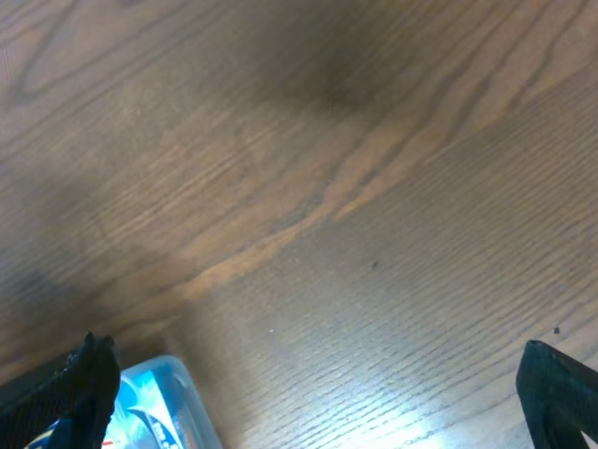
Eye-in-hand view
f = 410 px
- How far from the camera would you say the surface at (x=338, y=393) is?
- 29.1 cm
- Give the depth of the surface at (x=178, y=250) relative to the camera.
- 32.5 cm
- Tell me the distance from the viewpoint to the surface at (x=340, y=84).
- 30.1 cm
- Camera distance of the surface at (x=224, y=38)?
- 32.4 cm
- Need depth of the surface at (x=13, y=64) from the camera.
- 37.0 cm
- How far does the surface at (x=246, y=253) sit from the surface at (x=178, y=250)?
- 5.6 cm
